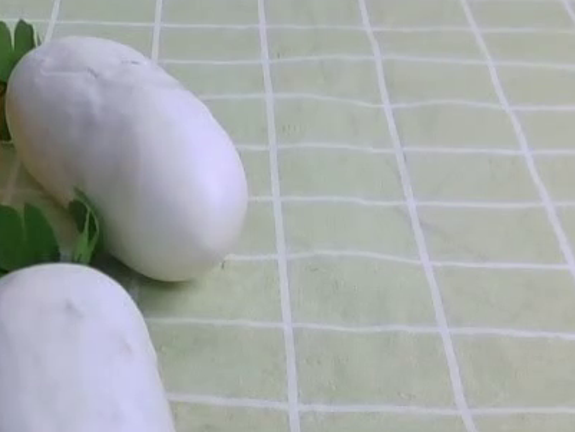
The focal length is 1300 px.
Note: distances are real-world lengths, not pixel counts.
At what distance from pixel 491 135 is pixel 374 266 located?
114 mm

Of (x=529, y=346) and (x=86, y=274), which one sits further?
(x=529, y=346)

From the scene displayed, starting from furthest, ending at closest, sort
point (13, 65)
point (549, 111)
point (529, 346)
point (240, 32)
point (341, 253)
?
point (240, 32) > point (549, 111) > point (13, 65) > point (341, 253) > point (529, 346)

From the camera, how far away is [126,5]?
0.629m

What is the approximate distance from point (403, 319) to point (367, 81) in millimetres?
179

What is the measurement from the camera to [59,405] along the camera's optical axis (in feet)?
0.931

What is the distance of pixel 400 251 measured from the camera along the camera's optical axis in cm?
44.5

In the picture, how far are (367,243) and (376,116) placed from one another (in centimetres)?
9.8

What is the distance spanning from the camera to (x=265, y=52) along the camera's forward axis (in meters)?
0.588

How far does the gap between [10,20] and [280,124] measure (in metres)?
0.157

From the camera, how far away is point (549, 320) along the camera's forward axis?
0.415 m

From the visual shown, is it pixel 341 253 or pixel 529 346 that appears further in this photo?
pixel 341 253

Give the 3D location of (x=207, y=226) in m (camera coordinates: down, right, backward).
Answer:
(0.003, -0.024, -0.394)

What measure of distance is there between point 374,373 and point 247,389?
0.128ft

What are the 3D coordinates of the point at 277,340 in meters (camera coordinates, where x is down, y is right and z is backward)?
(0.038, -0.003, -0.395)

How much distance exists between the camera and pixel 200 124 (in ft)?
1.334

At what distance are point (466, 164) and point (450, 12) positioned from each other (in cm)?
15.3

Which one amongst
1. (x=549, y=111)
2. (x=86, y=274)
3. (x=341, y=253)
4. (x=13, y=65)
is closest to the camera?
(x=86, y=274)

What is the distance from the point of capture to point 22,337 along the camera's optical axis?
0.302m

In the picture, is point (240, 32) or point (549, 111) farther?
point (240, 32)

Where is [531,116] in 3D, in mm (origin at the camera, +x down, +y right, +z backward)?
(-39, 96, -542)

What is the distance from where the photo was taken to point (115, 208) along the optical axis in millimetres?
399

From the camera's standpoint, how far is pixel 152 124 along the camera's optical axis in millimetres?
400
